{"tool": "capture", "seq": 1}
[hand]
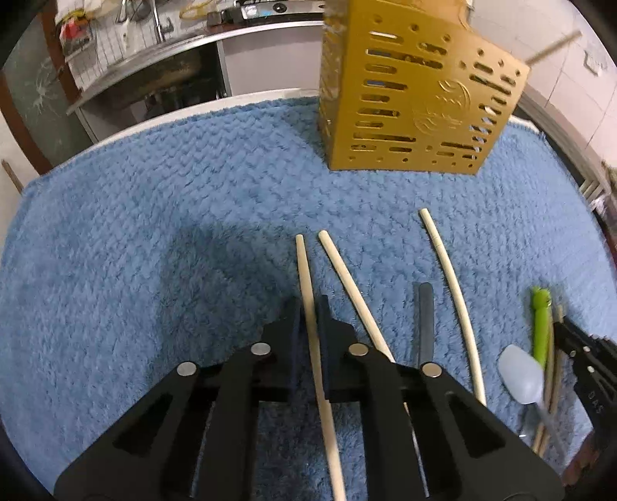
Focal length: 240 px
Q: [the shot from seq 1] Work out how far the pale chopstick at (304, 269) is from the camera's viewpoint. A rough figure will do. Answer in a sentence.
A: The pale chopstick at (304, 269) sits 5 inches from the camera.
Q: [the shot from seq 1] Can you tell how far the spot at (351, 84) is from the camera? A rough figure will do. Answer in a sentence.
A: Looking through the camera, the spot at (351, 84) is about 4 inches away.
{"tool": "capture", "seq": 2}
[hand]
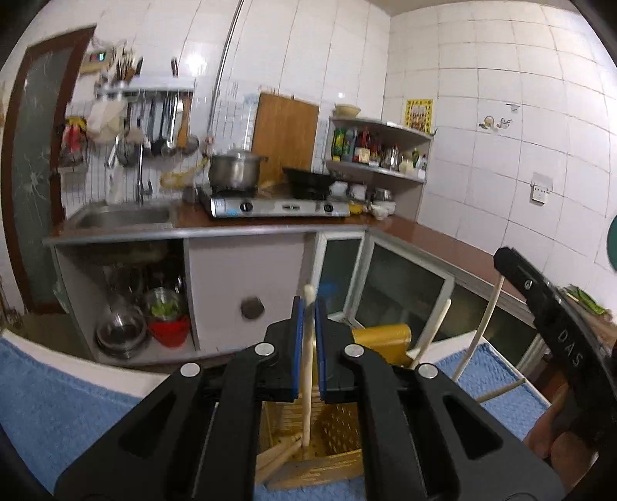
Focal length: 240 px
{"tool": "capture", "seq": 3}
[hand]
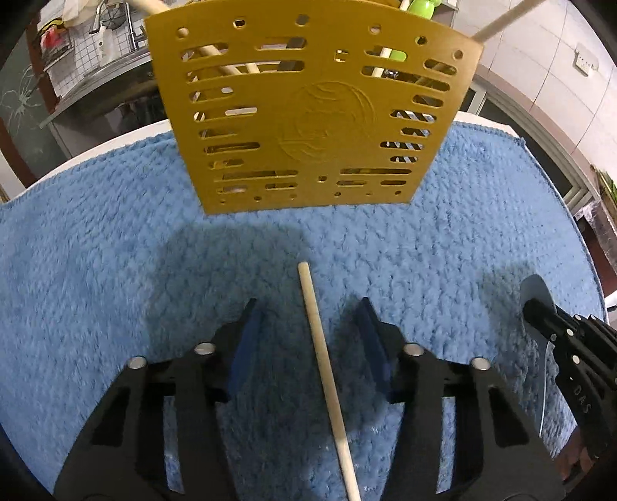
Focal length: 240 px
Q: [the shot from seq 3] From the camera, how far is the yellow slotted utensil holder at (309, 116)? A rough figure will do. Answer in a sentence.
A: The z-distance from the camera to the yellow slotted utensil holder at (309, 116) is 4 inches.
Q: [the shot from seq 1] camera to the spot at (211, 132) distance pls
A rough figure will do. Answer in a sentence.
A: The camera sees the spot at (211, 132) at a depth of 8 inches.
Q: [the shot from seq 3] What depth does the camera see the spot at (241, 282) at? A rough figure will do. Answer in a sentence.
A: The scene depth at the spot at (241, 282) is 5 inches.
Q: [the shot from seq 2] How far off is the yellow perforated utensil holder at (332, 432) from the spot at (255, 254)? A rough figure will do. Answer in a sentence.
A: The distance separating the spot at (255, 254) and the yellow perforated utensil holder at (332, 432) is roughly 34 inches.
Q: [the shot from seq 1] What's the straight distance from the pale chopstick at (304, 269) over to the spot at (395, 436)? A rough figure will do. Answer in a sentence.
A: Going straight from the pale chopstick at (304, 269) to the spot at (395, 436) covers 4 inches.
